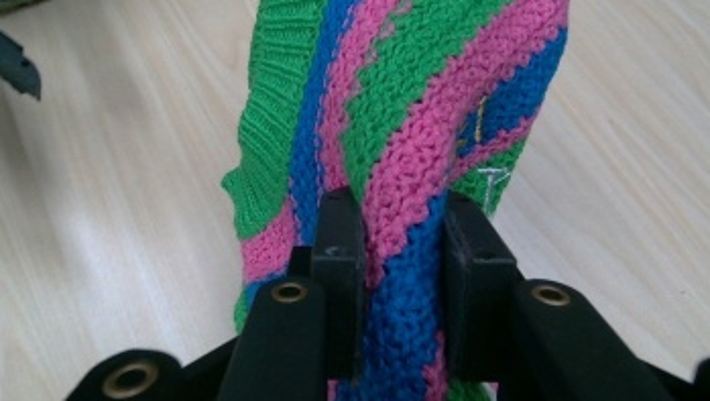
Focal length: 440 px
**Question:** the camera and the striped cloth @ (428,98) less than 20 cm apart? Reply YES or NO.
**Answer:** YES

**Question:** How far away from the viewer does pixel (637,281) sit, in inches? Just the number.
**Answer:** 9.5

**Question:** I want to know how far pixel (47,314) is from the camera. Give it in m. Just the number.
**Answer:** 0.227

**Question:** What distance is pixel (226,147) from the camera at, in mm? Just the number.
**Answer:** 259

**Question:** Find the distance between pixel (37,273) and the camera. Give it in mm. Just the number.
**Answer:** 233

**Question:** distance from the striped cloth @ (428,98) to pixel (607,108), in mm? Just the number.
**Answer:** 240

